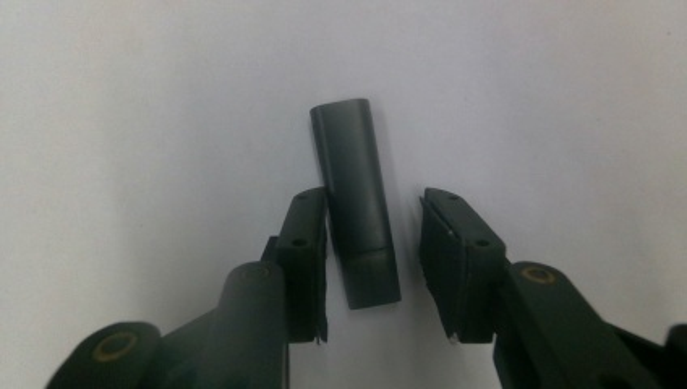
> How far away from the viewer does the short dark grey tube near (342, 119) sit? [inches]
Approx. 3.5 inches
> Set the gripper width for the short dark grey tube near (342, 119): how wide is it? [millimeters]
Approx. 15 millimeters
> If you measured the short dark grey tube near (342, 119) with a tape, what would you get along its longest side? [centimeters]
Approx. 5.2 centimeters
